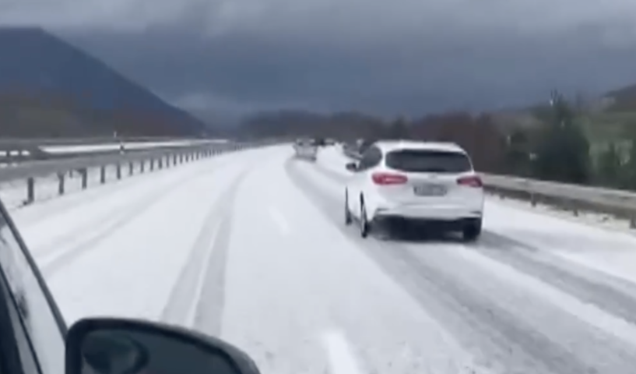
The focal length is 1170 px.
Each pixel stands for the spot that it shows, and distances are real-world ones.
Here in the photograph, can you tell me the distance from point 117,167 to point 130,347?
40337mm

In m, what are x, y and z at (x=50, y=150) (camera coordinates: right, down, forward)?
(-10.64, -1.44, 46.69)

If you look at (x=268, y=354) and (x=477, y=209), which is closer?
(x=268, y=354)

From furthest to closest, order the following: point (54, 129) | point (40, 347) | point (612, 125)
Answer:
point (612, 125) → point (54, 129) → point (40, 347)

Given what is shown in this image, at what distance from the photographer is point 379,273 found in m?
14.6

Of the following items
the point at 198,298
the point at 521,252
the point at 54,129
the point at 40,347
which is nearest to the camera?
the point at 40,347

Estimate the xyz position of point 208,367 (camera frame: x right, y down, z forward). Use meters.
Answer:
(-0.21, 0.34, 2.23)

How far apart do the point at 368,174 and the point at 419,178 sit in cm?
115

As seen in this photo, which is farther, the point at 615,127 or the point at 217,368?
the point at 615,127

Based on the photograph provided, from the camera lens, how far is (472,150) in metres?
64.6

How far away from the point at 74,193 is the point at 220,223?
10.8 metres

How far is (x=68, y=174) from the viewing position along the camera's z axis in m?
42.6

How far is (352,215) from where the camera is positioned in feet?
72.9

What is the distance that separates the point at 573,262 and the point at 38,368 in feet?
46.7

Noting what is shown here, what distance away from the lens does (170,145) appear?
7259 cm

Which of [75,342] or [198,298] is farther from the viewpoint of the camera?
[198,298]

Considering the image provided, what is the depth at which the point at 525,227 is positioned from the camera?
74.2 ft

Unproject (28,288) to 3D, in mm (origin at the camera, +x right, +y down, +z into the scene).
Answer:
(-661, 232, 2685)

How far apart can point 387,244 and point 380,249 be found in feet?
3.47

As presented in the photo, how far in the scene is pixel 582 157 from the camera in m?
50.6

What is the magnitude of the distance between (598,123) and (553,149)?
33.0 ft

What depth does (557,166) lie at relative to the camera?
51.2 m

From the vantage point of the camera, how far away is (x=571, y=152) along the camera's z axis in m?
50.9
